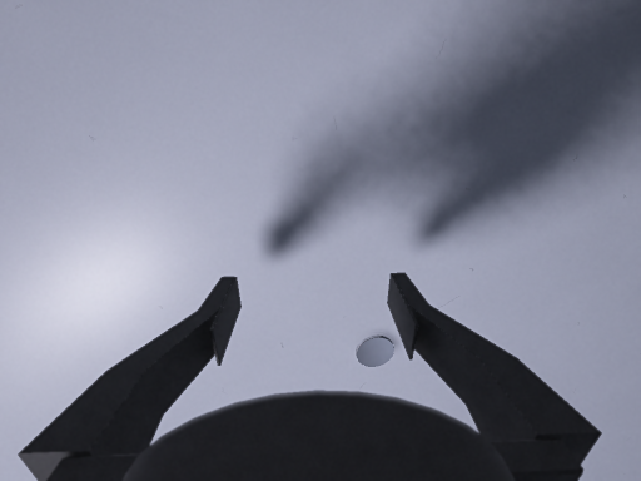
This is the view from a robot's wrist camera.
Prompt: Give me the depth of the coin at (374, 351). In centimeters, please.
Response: About 16.4 cm

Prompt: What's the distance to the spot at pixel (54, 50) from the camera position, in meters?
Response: About 0.096 m

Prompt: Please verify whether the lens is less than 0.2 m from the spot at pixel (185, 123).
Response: Yes

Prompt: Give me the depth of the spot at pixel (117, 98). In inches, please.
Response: About 4.1 in

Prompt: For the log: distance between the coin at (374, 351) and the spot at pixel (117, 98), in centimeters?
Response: About 17.0 cm

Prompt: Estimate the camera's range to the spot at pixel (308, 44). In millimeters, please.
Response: About 102 mm

